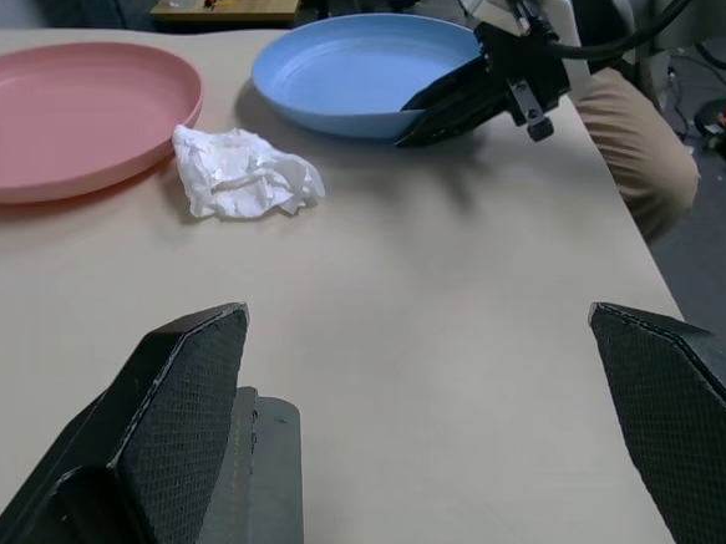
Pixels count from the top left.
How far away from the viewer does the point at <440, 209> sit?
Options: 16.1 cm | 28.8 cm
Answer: 28.8 cm
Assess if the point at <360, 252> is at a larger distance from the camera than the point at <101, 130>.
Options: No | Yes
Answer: No
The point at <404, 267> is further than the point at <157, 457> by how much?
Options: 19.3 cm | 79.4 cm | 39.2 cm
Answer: 19.3 cm
